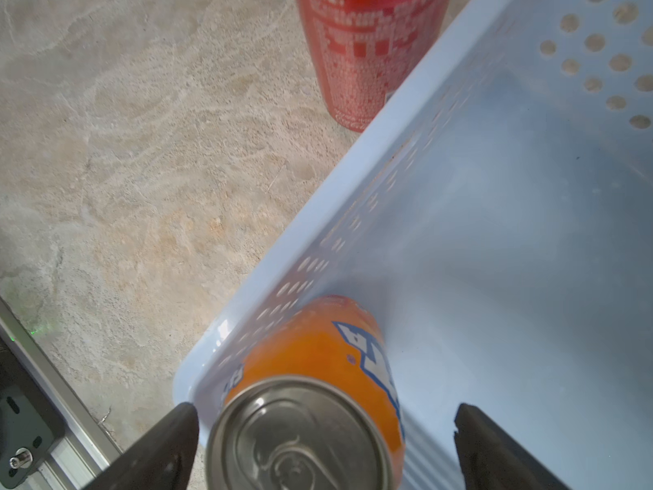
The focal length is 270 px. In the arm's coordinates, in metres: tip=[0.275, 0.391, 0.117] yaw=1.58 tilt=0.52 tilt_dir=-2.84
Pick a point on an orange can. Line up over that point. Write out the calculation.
Orange can: pixel (309, 426)
Spot straight below the gripper: (327, 417)
Gap right in the image ≈ -0.002 m
Gap up in the image ≈ 0.007 m (measured in the arm's xy plane; from this camera angle, the point appears below the landing spot)
Image right, in the arm's axes = (cos(yaw), sin(yaw)) = (cos(1.58), sin(1.58)) = (-0.009, 1.000)
Image up, in the arm's axes = (-sin(yaw), cos(yaw)) = (-1.000, -0.009)
Move = gap right × image right + gap up × image up = -0.002 × (-0.009, 1.000) + 0.007 × (-1.000, -0.009) = (-0.007, -0.002) m
Goal = tip + move = (0.275, 0.391) + (-0.007, -0.002) = (0.268, 0.389) m
Distance to move = √((-0.007)² + (-0.002)²) = 0.007 m
Lined up to begin with (within 0.02 m)? 0.007 < 0.02, so yes
